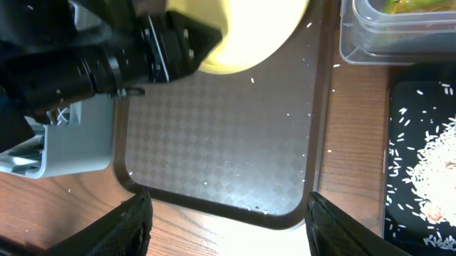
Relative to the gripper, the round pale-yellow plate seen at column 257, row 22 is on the right.
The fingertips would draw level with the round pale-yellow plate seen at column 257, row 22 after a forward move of 244 mm.
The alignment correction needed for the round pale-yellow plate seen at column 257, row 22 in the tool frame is 38 mm to the right and 71 mm up.
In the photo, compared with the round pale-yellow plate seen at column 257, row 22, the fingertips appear lower.
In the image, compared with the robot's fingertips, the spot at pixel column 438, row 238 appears lower.
